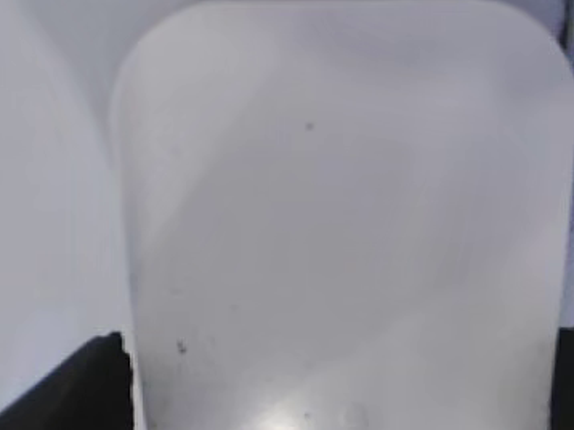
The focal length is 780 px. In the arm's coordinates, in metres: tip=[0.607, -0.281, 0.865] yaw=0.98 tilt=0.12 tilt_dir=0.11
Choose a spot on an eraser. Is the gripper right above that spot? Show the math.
Eraser: pixel (343, 231)
Spot straight below the gripper: (339, 383)
Gap right in the image ≈ 0.001 m
Gap up in the image ≈ 0.026 m
Image right, in the arm's axes = (cos(yaw), sin(yaw)) = (cos(0.98), sin(0.98)) = (0.557, 0.830)
Image up, in the arm's axes = (-sin(yaw), cos(yaw)) = (-0.830, 0.557)
Move = gap right · image right + gap up · image up = 0.001 · (0.557, 0.830) + 0.026 · (-0.830, 0.557) = (-0.021, 0.015) m
New position = tip + move = (0.607, -0.281) + (-0.021, 0.015) = (0.586, -0.266) m
Length of the move = √((-0.021)² + 0.015²) = 0.026 m
Lined up (within 0.02 m)? 0.026 ≥ 0.02, so no
